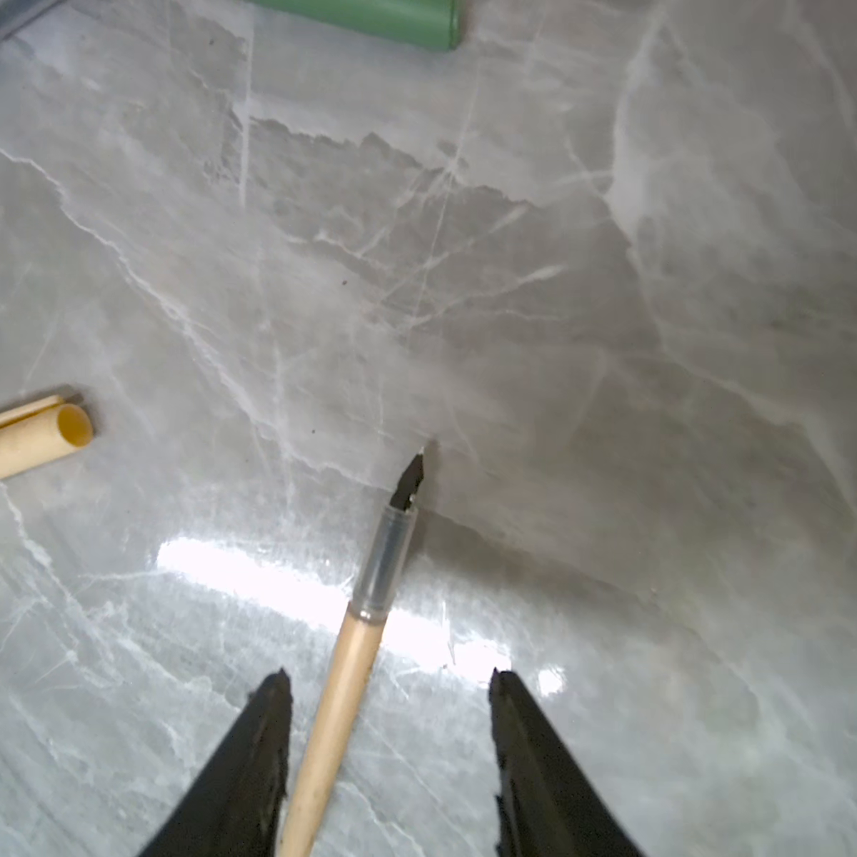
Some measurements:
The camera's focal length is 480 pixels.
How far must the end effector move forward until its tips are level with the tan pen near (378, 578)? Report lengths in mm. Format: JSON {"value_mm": 38}
